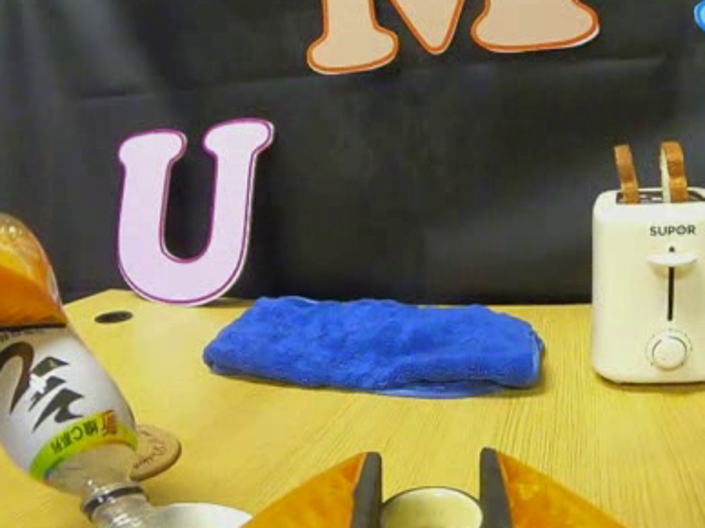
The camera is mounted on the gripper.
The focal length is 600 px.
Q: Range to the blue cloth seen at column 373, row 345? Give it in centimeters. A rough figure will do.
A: About 57 cm.
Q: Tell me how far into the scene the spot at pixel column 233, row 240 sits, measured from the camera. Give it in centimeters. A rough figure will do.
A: Looks like 88 cm.
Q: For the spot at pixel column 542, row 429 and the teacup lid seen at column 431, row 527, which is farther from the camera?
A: The spot at pixel column 542, row 429 is farther.
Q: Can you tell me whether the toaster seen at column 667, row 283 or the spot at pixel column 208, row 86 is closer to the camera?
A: The toaster seen at column 667, row 283, it seems.
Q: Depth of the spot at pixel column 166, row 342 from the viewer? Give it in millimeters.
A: 721 mm, roughly.
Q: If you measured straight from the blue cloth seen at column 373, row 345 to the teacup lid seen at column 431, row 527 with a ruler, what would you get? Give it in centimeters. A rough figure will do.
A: About 44 cm apart.
